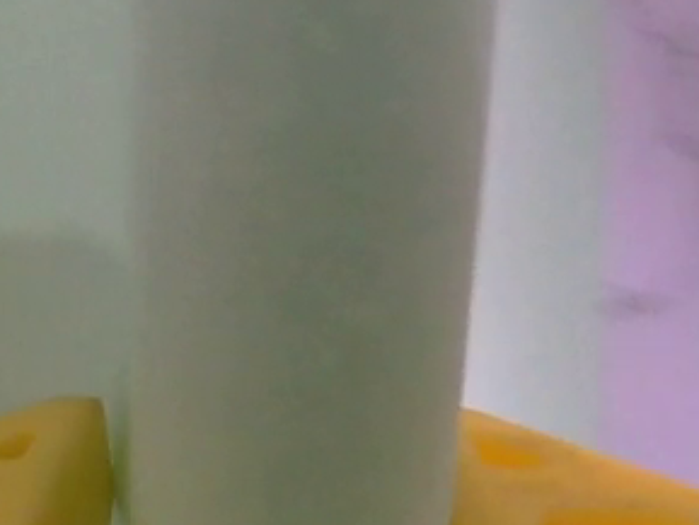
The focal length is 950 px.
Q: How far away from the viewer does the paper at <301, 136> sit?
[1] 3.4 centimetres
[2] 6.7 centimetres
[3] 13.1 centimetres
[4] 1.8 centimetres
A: [2]
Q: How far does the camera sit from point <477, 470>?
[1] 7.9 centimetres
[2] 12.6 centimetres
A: [1]
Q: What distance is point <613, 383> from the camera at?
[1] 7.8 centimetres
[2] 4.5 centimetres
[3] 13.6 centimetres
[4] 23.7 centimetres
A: [3]
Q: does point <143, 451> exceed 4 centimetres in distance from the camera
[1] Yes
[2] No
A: [1]
